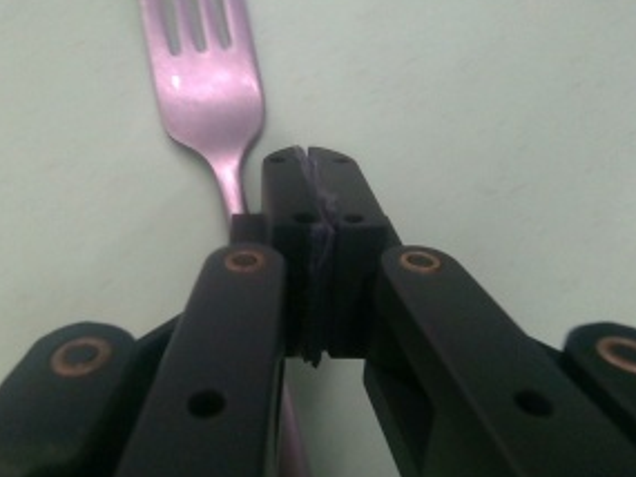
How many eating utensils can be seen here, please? There is one eating utensil in view.
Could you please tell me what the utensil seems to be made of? It seems to be made of metal.
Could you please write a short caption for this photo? A black robotic gripper hovers over a fork lying on a pale surface.
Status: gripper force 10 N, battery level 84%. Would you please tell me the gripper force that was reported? The reported gripper force is 10 N.
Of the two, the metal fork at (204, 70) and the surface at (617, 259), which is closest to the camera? metal fork at (204, 70)
